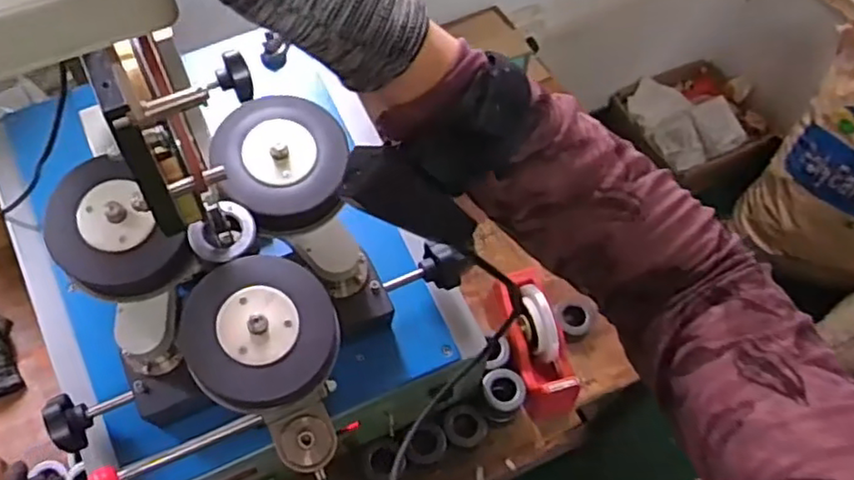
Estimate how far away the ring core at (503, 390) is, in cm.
90.6
